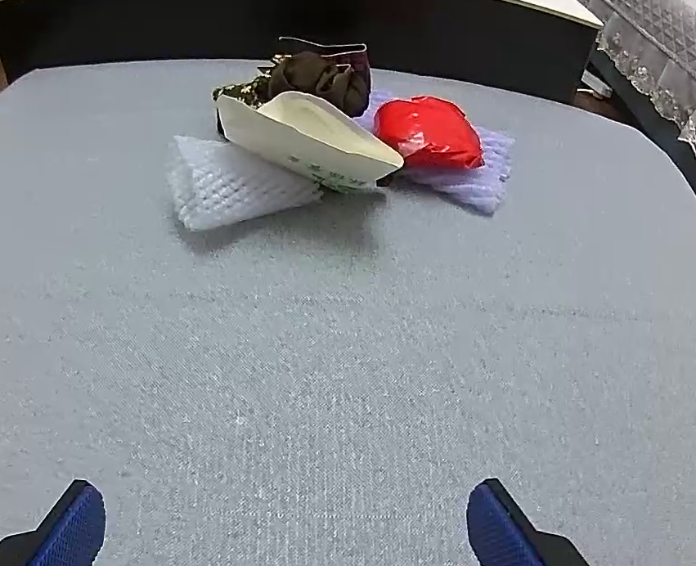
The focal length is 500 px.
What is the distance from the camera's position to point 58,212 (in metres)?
0.284

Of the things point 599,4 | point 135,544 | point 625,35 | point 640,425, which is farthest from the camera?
point 599,4

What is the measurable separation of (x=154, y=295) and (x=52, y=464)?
4.05 inches

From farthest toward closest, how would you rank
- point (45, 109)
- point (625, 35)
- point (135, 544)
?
point (625, 35) → point (45, 109) → point (135, 544)

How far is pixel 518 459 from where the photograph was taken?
0.218 m

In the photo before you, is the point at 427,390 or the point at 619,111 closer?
the point at 427,390

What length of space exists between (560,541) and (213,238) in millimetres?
244

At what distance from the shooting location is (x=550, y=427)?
0.757ft

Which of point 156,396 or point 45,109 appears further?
point 45,109

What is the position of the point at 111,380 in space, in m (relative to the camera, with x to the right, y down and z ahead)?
(-0.112, 0.045, 0.217)

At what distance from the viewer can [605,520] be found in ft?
0.660

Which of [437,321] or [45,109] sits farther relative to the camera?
[45,109]

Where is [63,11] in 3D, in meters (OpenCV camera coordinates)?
(-0.248, -0.263, 0.361)

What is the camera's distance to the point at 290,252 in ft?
0.920

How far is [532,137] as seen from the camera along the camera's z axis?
39.8 centimetres

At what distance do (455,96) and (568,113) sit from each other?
122mm

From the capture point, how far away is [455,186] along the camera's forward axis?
324 millimetres

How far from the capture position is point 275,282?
0.872ft

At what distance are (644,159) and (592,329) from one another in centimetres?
25.2

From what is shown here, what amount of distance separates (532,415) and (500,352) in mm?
38

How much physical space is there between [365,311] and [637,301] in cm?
18.8

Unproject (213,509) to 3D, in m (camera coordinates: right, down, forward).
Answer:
(-0.054, 0.093, 0.186)

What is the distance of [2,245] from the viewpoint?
10.34 inches
